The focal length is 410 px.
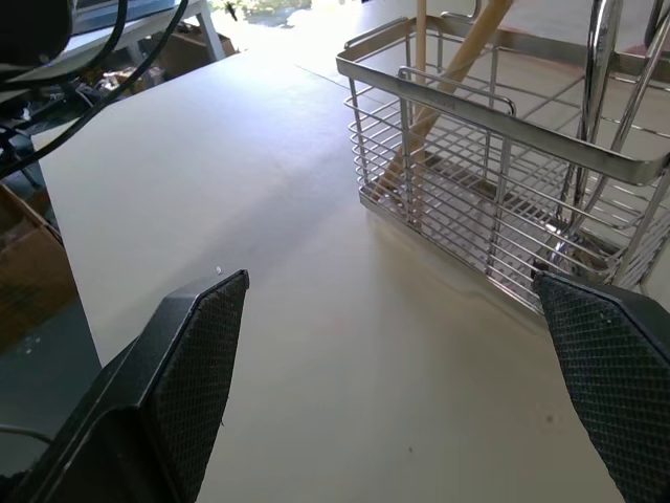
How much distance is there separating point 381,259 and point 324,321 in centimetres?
7.1

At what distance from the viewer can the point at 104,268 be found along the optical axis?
0.383 m

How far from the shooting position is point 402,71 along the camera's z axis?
0.243m

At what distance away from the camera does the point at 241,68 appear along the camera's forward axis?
0.684 m

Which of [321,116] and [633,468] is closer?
[633,468]

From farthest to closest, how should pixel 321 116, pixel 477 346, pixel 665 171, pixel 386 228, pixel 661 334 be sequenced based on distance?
pixel 321 116, pixel 386 228, pixel 477 346, pixel 665 171, pixel 661 334

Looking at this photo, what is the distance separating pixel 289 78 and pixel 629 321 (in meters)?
0.628

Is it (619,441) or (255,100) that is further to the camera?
(255,100)

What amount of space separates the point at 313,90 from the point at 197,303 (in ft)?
1.812

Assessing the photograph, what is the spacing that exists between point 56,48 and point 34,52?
0.012 m

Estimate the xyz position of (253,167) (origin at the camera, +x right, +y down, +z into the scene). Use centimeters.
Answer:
(-8.4, -9.4, 46.2)

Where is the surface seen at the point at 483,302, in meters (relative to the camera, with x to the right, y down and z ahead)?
(0.105, 0.035, 0.282)

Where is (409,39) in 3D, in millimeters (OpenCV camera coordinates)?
(58, -154, 299)

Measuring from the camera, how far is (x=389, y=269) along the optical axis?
319 millimetres

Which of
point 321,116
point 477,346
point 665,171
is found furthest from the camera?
point 321,116

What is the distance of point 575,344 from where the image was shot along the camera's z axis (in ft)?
0.276

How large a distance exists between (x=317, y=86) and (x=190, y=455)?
582 millimetres

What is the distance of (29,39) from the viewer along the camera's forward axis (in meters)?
0.222

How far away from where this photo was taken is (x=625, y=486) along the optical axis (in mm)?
68

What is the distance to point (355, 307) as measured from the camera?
0.300 meters

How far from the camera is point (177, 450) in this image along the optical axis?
0.206ft

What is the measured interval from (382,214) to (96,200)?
33.0cm
